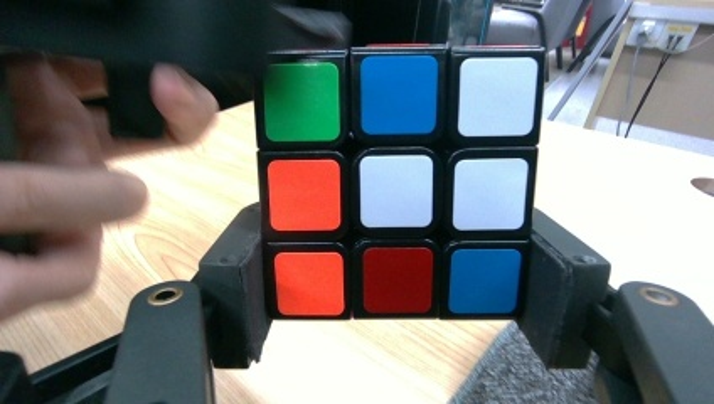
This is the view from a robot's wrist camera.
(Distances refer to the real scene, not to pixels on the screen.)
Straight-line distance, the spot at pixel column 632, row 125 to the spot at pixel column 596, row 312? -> 158.3 centimeters
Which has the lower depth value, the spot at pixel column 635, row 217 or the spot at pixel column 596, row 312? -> the spot at pixel column 596, row 312
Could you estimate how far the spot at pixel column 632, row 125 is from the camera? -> 130.1 centimeters
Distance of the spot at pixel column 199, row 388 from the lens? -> 4.7 centimeters
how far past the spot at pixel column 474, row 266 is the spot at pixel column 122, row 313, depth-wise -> 14.5 centimeters
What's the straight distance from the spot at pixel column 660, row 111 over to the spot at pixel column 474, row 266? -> 156.6 centimeters
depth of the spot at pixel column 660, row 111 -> 123.3 centimeters
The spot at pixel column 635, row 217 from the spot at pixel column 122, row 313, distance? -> 40.3 centimeters
